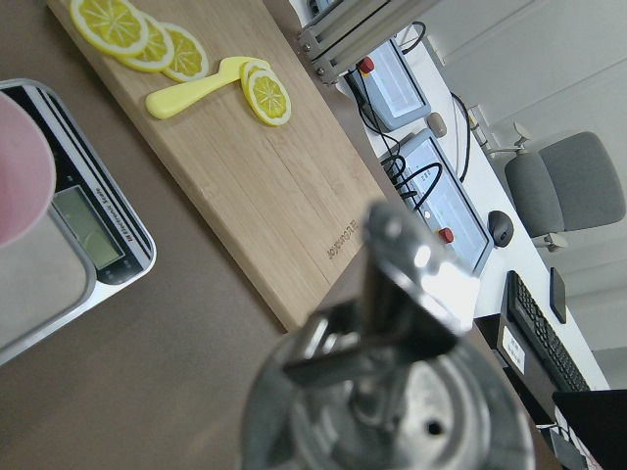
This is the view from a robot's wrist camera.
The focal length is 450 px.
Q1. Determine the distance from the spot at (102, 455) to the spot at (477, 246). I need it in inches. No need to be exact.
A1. Approx. 32 inches

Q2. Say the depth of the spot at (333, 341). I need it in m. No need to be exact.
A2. Approx. 0.21 metres

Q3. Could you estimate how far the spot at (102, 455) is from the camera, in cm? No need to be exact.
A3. Approx. 27 centimetres

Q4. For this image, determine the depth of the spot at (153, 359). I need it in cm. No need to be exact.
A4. Approx. 31 centimetres

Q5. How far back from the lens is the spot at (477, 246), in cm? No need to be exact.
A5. Approx. 93 centimetres

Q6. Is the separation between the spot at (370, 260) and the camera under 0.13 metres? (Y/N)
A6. N

